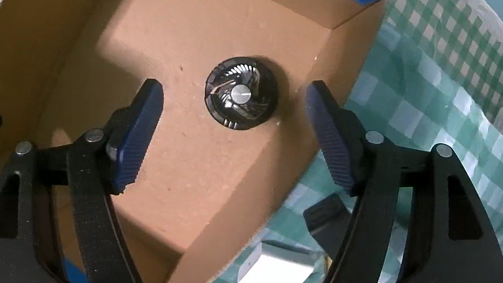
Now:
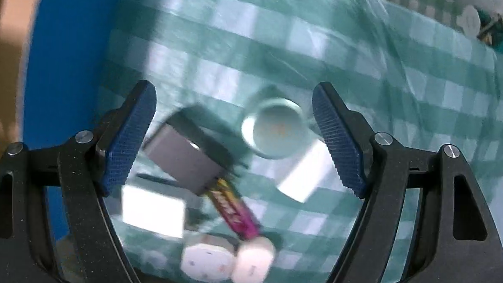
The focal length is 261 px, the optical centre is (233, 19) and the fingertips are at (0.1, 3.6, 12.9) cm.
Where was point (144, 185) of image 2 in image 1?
[269, 251]
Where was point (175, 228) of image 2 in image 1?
out of view
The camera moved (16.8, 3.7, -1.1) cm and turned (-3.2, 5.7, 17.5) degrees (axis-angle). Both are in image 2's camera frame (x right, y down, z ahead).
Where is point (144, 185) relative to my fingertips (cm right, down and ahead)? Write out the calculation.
In image 1: (269, 251)
Lens distortion: too large to triangulate
Estimated depth ~ 19.5 cm
Right of the camera ~ -8.3 cm
Down from the camera ~ 15.4 cm
From the fingertips = (right, down, depth) - fingertips = (-8.3, 15.4, 19.5) - (0.1, 3.6, 12.9) = (-8.4, 11.8, 6.6) cm
Between the fingers? no
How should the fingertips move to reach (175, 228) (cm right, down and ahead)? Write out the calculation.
In image 1: out of view, so can't triangulate
Estimated depth ~ 17.8 cm
Right of the camera ~ -5.4 cm
Down from the camera ~ 19.2 cm
From the fingertips = (right, down, depth) - fingertips = (-5.4, 19.2, 17.8) - (0.1, 3.6, 12.9) = (-5.5, 15.6, 4.9) cm
Between the fingers? no
